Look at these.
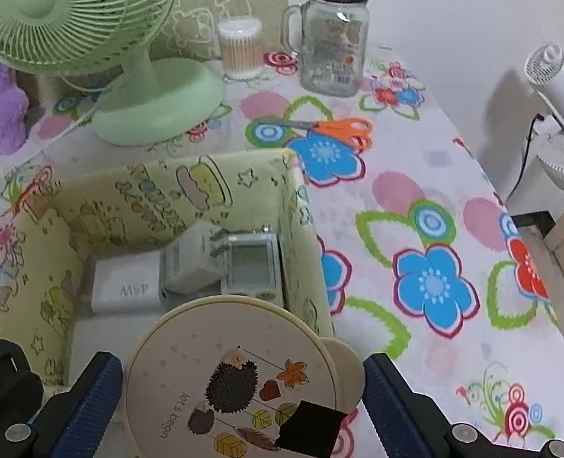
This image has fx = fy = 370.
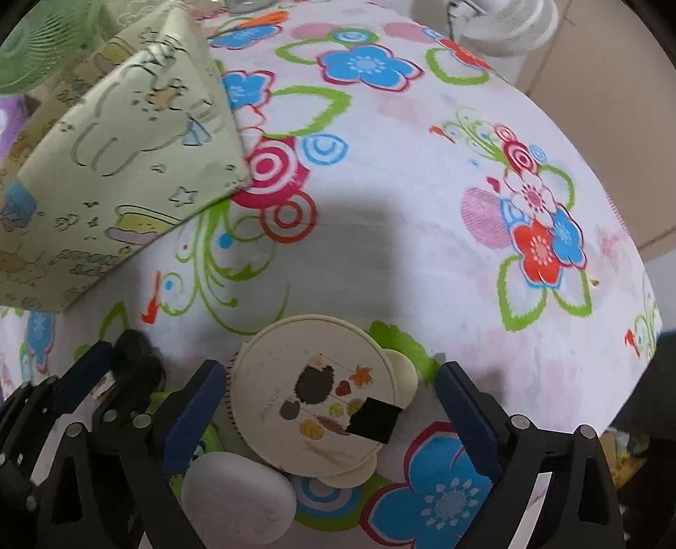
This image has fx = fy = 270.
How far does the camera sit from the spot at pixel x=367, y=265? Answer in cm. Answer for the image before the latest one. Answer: roughly 30 cm
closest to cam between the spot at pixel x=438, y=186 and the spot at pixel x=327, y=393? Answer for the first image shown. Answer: the spot at pixel x=327, y=393
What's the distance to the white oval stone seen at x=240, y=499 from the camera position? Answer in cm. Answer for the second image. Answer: roughly 8 cm
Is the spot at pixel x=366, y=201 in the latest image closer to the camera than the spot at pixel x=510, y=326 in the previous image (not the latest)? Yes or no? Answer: yes
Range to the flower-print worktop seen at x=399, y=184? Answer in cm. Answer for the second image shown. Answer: roughly 14 cm
